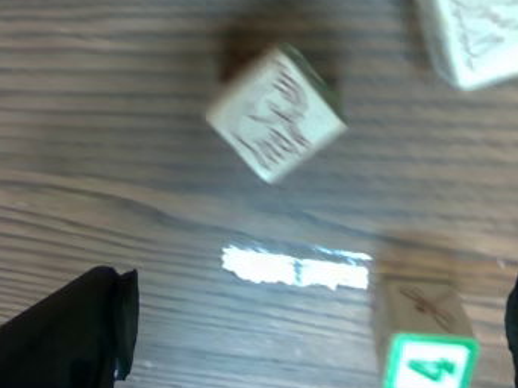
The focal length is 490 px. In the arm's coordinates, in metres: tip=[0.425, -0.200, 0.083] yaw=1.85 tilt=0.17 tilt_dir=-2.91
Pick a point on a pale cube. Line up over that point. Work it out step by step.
Pale cube: pixel (482, 6)
Spot straight below the gripper: (300, 146)
Error right in the image: about 0.050 m
Error up in the image: about 0.051 m
Image right, in the arm's axes = (cos(yaw), sin(yaw)) = (cos(1.85), sin(1.85)) = (-0.276, 0.961)
Image up, in the arm's axes = (-sin(yaw), cos(yaw)) = (-0.961, -0.276)
Move = error right * image right + error up * image up = 0.050 * (-0.276, 0.961) + 0.051 * (-0.961, -0.276) = (-0.063, 0.034) m
New position = tip + move = (0.425, -0.200) + (-0.063, 0.034) = (0.362, -0.166) m
Length of the move = sqrt((-0.063)^2 + 0.034^2) = 0.072 m
Already lined up (within 0.02 m)? 0.072 >= 0.02, so no
